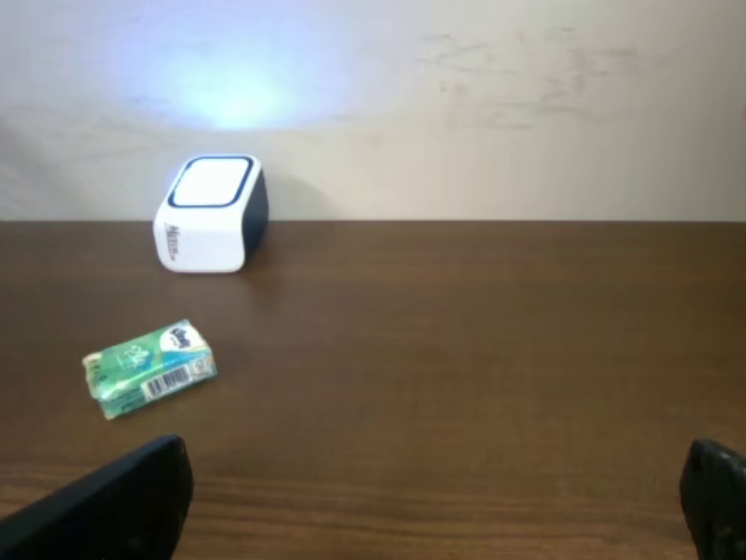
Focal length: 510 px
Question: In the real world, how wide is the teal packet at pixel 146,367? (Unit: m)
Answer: Around 0.045m across.

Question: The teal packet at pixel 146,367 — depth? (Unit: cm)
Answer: Around 34.3cm.

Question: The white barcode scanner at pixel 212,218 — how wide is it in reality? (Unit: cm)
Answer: Best guess: 11.3cm.

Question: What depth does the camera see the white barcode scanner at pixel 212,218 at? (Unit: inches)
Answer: The white barcode scanner at pixel 212,218 sits about 19.4in away.

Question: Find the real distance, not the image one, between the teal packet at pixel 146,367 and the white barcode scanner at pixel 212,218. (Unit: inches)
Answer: Roughly 7.6in.

